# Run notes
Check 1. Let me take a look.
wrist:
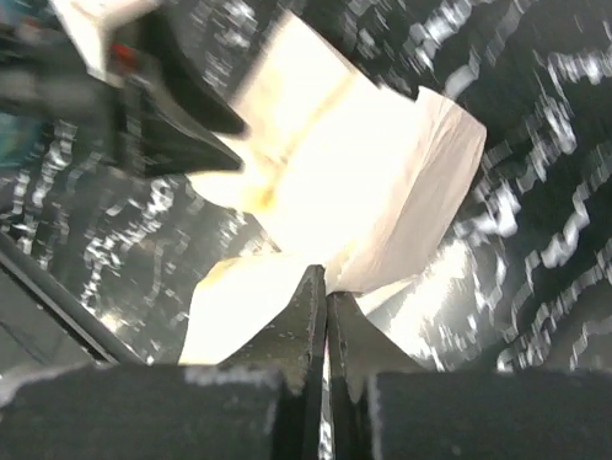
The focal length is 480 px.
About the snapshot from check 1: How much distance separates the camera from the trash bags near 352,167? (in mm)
440
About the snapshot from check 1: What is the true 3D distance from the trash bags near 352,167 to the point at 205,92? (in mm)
148
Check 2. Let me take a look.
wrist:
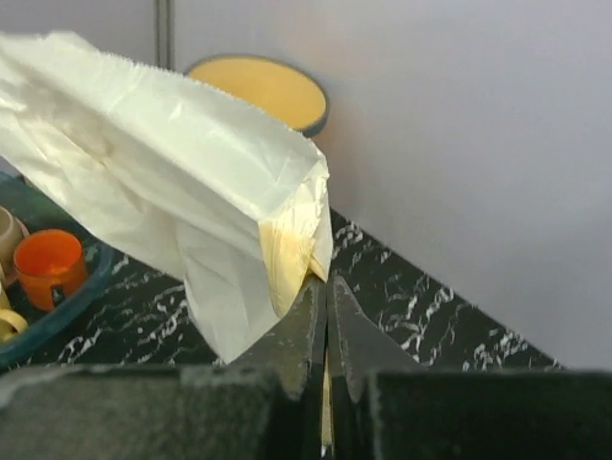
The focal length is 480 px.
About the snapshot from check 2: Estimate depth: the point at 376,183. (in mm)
885
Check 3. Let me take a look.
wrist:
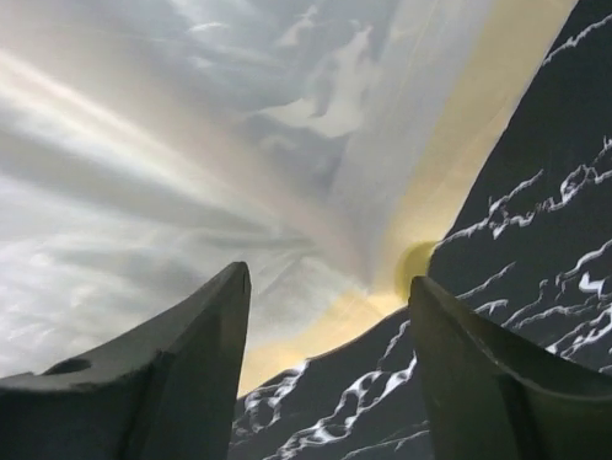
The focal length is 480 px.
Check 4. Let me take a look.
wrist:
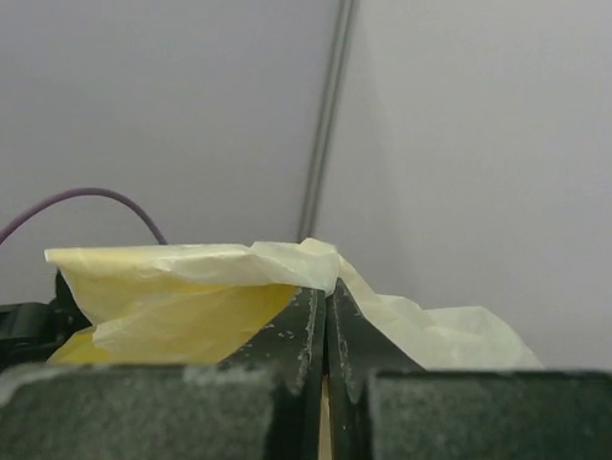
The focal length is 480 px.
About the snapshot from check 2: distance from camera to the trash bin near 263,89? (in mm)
863
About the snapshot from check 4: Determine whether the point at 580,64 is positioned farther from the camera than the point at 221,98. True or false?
False
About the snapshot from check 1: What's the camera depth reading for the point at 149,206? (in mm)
542
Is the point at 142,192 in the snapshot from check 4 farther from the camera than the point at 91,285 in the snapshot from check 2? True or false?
True
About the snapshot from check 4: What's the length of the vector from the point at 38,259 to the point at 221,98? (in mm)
430
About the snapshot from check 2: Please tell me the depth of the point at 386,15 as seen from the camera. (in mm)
709
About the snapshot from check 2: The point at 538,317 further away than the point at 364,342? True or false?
True
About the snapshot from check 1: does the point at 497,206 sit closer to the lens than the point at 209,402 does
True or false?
False
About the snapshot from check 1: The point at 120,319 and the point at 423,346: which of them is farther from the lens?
point at 120,319
